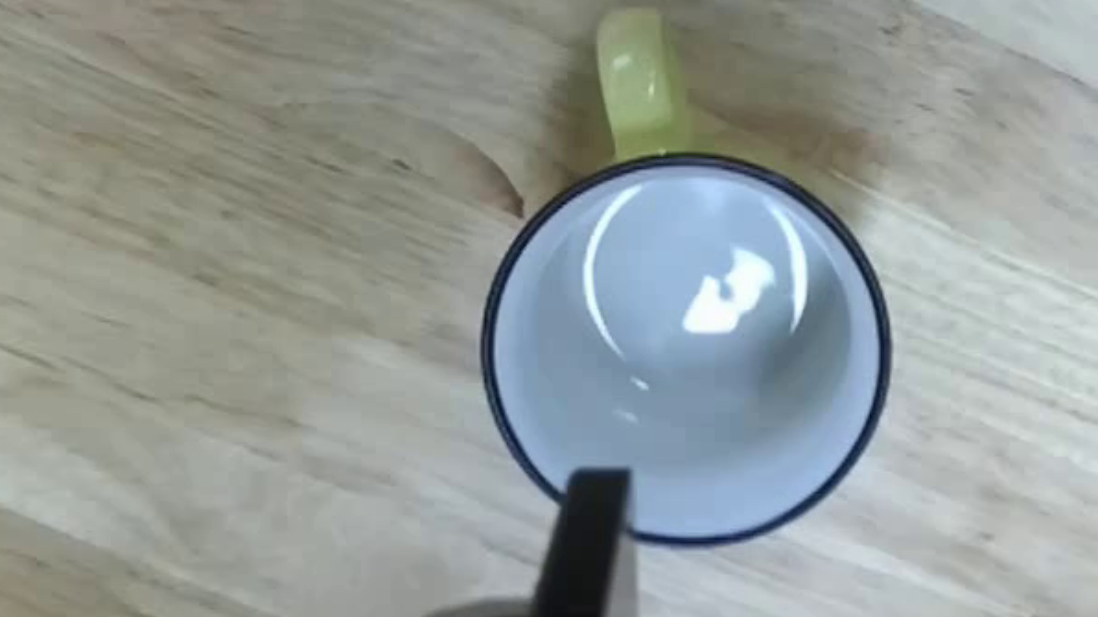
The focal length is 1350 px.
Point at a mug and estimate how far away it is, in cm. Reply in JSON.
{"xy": [689, 337], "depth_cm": 39.2}
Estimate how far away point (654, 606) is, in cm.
43.2
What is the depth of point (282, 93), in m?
0.383
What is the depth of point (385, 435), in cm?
41.5
